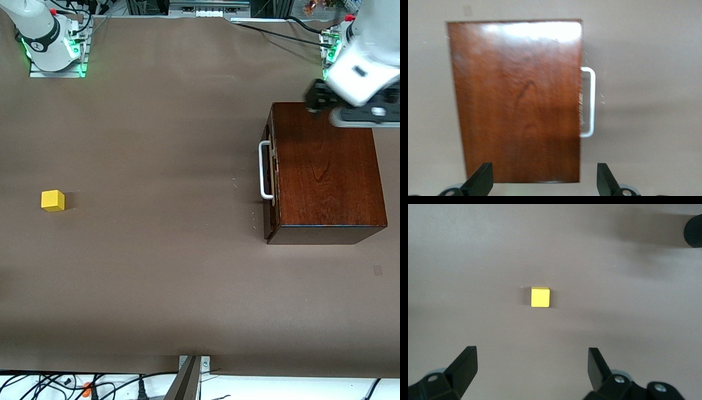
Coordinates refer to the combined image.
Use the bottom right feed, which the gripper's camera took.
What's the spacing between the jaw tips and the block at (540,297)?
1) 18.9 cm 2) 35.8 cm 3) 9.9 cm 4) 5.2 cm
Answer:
2
